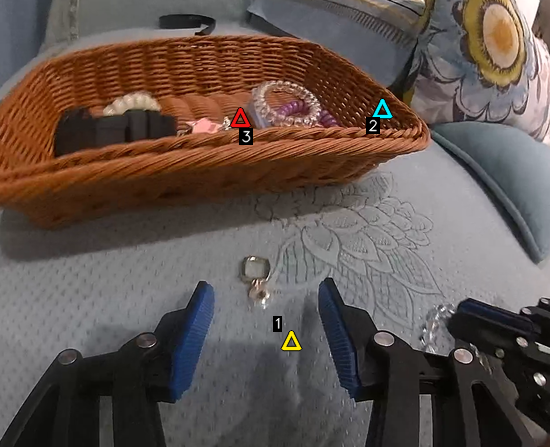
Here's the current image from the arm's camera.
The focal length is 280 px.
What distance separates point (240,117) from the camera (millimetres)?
197 mm.
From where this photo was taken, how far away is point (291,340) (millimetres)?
119 mm.
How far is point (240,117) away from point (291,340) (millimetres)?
158 mm.
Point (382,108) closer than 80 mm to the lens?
Nope.
